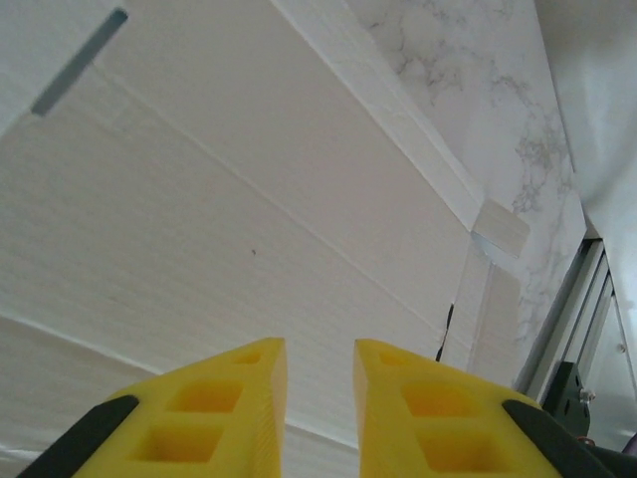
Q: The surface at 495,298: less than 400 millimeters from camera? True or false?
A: true
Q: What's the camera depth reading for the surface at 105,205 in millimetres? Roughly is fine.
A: The surface at 105,205 is at a depth of 106 millimeters.
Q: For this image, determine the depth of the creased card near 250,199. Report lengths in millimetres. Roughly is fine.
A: The creased card near 250,199 sits 138 millimeters from the camera.
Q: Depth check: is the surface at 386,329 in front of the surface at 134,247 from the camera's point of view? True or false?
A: false
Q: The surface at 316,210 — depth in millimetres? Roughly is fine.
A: The surface at 316,210 appears at a camera distance of 158 millimeters.
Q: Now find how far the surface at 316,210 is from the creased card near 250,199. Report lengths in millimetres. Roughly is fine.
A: The 3D distance between the creased card near 250,199 and the surface at 316,210 comes to 31 millimeters.
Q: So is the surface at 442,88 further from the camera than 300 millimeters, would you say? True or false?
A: false
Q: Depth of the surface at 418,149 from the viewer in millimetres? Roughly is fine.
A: The surface at 418,149 lies at roughly 213 millimeters from the camera.
